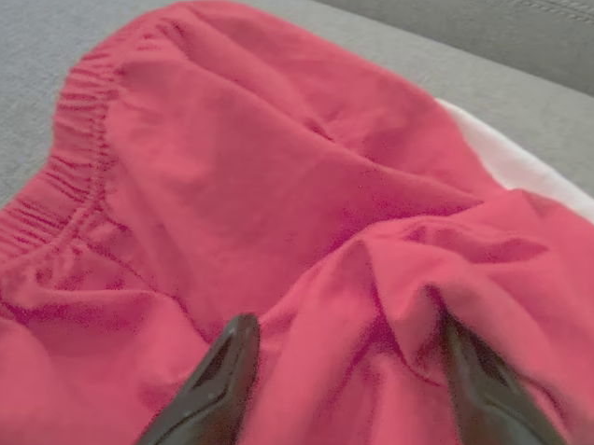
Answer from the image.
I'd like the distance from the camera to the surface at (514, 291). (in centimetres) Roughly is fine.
10
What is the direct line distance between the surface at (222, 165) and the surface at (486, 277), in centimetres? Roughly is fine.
7
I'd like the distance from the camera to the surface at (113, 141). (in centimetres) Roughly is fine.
12
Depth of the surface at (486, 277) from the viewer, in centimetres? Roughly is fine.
9
